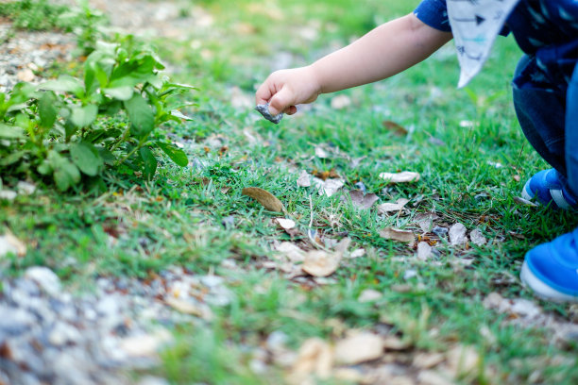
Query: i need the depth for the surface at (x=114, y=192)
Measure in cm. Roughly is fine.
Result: approximately 70cm
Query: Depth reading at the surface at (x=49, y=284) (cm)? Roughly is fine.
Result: approximately 59cm
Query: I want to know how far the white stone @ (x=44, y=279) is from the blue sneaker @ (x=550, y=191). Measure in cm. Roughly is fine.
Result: approximately 56cm
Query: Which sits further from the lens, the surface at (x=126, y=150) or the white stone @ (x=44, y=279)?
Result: the surface at (x=126, y=150)
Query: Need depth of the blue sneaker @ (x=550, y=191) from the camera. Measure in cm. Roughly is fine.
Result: approximately 78cm
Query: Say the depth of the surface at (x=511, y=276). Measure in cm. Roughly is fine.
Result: approximately 68cm
